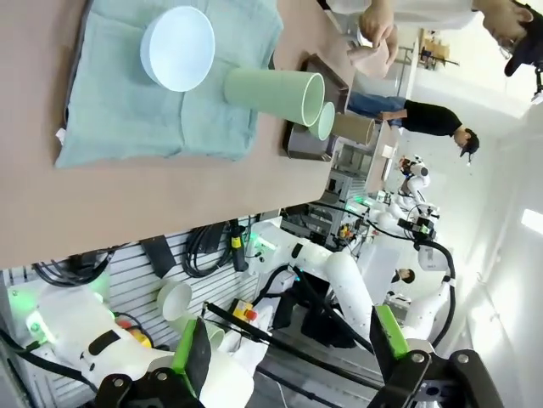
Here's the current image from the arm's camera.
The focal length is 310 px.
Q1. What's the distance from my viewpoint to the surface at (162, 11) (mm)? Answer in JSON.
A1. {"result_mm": 361}

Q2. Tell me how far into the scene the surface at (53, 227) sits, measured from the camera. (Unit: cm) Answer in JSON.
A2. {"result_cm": 34.8}

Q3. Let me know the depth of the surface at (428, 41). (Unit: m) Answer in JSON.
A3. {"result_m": 3.100}

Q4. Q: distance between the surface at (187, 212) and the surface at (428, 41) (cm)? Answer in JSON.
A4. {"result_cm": 394.1}

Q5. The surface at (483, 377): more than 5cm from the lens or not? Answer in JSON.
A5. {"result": true}

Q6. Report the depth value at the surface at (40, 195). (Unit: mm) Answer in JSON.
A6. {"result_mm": 313}

